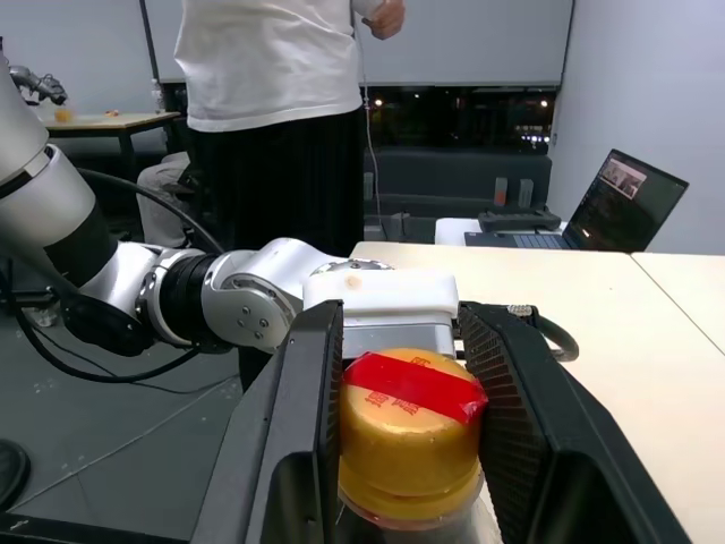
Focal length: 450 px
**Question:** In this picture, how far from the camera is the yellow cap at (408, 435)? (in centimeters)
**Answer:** 7.4 cm

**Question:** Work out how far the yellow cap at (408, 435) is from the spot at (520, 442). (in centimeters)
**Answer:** 1.8 cm

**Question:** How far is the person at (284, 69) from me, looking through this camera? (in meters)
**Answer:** 0.819 m

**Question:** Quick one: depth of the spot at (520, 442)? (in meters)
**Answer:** 0.066 m

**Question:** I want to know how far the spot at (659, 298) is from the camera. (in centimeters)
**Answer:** 51.1 cm

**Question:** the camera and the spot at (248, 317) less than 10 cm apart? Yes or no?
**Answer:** No

